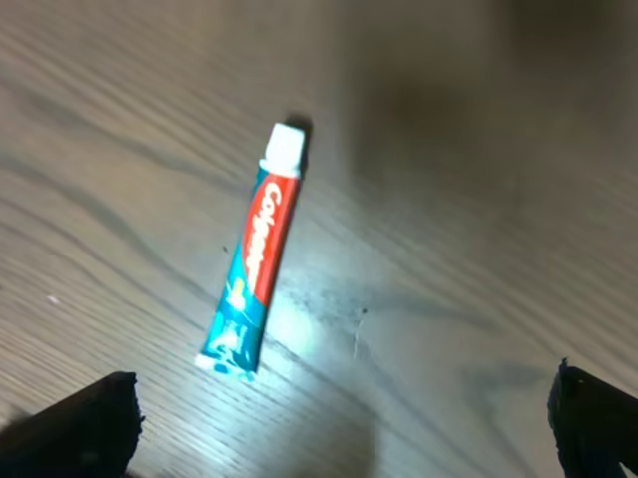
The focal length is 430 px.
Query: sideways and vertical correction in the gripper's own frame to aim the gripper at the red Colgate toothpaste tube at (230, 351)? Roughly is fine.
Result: The alignment correction needed for the red Colgate toothpaste tube at (230, 351) in the tool frame is 2 in left and 4 in down.
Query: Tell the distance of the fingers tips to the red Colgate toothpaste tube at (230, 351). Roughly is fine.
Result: Measured from the fingertips, the red Colgate toothpaste tube is 6 in away.
